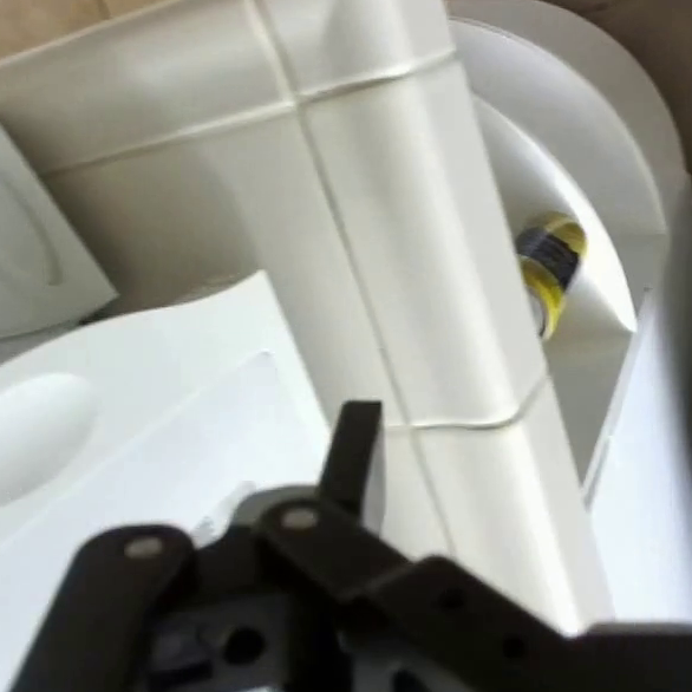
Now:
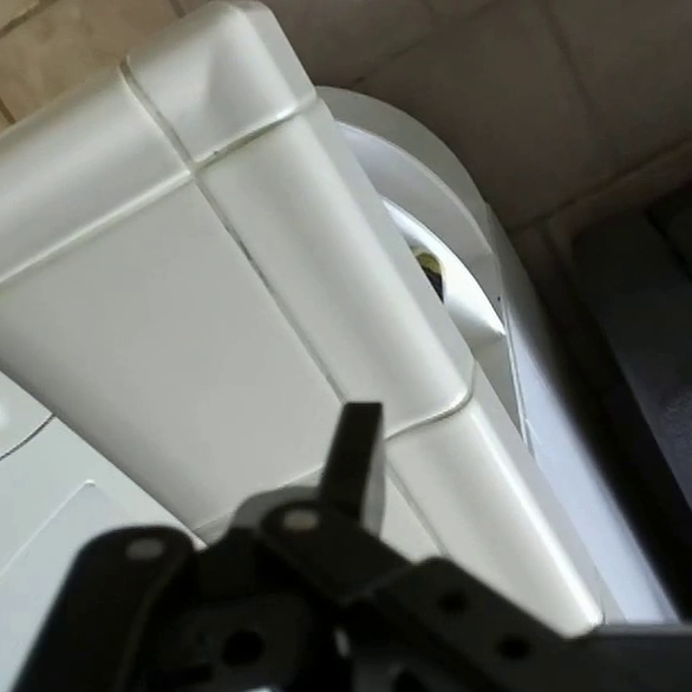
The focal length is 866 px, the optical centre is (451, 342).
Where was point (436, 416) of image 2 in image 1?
[476, 424]
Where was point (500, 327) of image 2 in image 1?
[630, 323]
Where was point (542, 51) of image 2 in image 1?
out of view
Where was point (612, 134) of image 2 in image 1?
out of view
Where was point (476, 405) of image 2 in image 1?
[522, 426]
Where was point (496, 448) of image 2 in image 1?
[530, 472]
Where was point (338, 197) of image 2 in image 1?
[433, 172]
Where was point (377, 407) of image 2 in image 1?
on the gripper
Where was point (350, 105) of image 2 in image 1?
[566, 35]
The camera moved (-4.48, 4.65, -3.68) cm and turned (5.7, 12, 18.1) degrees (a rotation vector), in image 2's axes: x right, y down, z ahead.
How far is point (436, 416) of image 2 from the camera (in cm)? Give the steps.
In image 1: (476, 424)
Lens distortion: small
With the camera's turn undone = (476, 424) rotated by (-5.7, -12, -18.1) degrees = (334, 529)
Shift in y = 529 - 416 = 113 px
Pixels from centre = 529 - 342 = 187 px
Depth = (focal length * move down - pixels from centre * move ahead) / shift = (866 * 4.65 - 187 * (-3.68)) / 113 = (4026.9 - (-688.16)) / 113 = 4715.06 / 113 = 41.7 cm
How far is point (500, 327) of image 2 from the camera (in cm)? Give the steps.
In image 1: (630, 323)
Lens distortion: small
With the camera's turn undone = (630, 323) rotated by (-5.7, -12, -18.1) degrees = (448, 382)
Shift in y = 382 - 327 = 55 px
Pixels from centre = 382 - 342 = 40 px
Depth = (focal length * move down - pixels from centre * move ahead) / shift = (866 * 4.65 - 40 * (-3.68)) / 55 = (4026.9 - (-147.2)) / 55 = 4174.1 / 55 = 75.9 cm
